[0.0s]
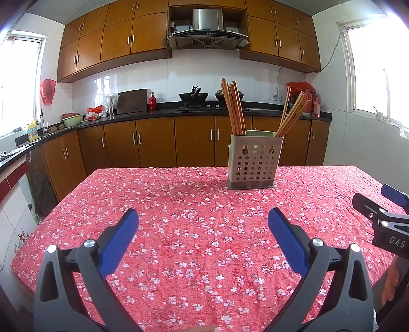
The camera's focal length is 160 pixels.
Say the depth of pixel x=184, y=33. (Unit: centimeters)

117 centimetres.

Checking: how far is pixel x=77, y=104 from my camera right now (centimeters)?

Its depth is about 168 centimetres.

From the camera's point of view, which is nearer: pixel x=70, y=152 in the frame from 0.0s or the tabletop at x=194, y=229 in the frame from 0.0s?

Should be the tabletop at x=194, y=229 in the frame from 0.0s.

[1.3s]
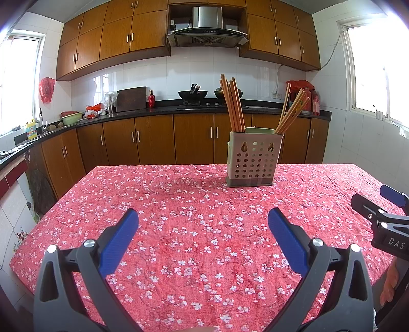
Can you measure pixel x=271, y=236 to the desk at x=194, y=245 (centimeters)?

It's about 14 centimetres.

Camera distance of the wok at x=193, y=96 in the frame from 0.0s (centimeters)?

I'd say 147 centimetres.

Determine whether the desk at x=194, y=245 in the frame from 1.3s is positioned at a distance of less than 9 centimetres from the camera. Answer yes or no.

no

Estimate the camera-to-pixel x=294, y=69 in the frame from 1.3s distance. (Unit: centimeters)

About 174 centimetres.

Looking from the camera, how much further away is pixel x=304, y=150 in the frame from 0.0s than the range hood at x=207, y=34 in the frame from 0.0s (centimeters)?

Depth difference is 44 centimetres.

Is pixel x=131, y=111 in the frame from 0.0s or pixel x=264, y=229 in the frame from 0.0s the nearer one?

Pixel x=264, y=229 in the frame from 0.0s sits closer.

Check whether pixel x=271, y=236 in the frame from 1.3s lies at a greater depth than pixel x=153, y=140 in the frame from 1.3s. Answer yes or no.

no

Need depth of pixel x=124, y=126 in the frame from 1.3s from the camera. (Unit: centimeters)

Approximately 137 centimetres.

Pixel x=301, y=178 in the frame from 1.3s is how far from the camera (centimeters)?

Somewhere near 44 centimetres.

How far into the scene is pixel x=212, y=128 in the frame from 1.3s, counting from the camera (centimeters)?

Depth: 147 centimetres.

